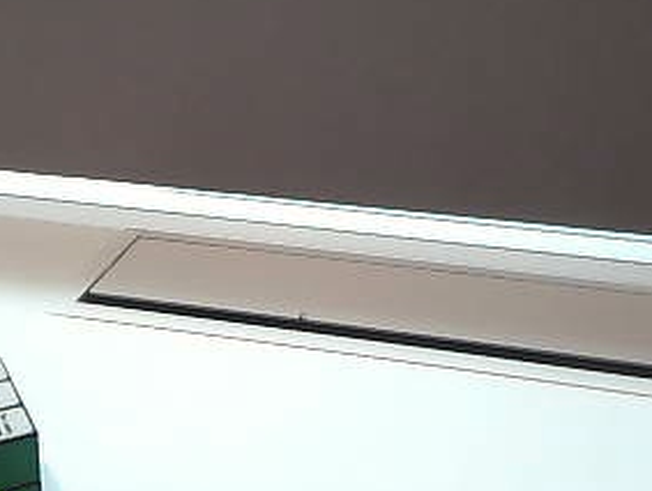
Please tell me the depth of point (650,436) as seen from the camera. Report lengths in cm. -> 46 cm
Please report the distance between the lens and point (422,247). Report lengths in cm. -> 63 cm
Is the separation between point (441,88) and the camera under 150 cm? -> Yes
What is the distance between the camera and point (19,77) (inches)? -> 25 in
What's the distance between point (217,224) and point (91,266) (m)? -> 0.09 m
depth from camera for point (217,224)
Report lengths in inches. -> 26 in
